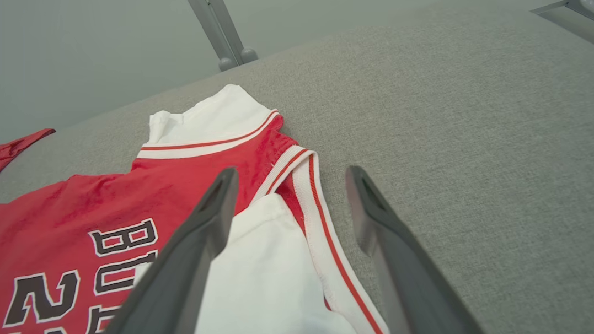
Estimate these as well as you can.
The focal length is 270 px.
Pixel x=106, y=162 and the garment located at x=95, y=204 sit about 8.0 centimetres from each other.
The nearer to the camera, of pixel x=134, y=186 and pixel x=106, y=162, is pixel x=134, y=186.
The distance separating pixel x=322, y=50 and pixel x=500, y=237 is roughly 28.0 centimetres.
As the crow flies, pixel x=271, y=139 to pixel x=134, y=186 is 13.5 centimetres.
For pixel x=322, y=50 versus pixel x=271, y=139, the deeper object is pixel x=322, y=50.
